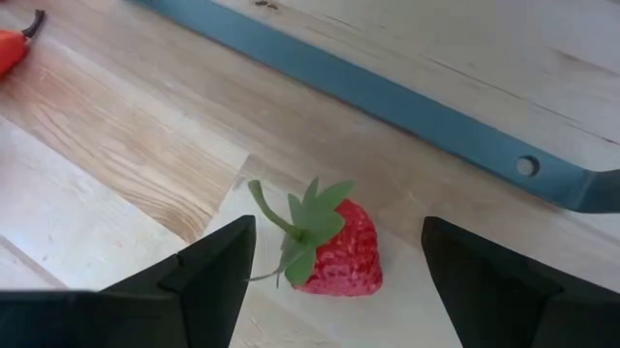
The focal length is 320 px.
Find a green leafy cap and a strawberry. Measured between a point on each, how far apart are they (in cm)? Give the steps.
Green leafy cap: pixel (317, 225), depth ≈ 10.9 cm
Strawberry: pixel (330, 266), depth ≈ 10.3 cm
Difference in the image plane ≈ 1.3 cm
Depth difference = 10.9 − 10.3 = 0.6 cm
Distance = √(difference in the image plane² + depth difference²) = √(1.3² + 0.6²) = 1.4 cm
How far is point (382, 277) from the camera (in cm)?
11.2
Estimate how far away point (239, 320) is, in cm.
11.9
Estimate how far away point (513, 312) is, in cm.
6.4
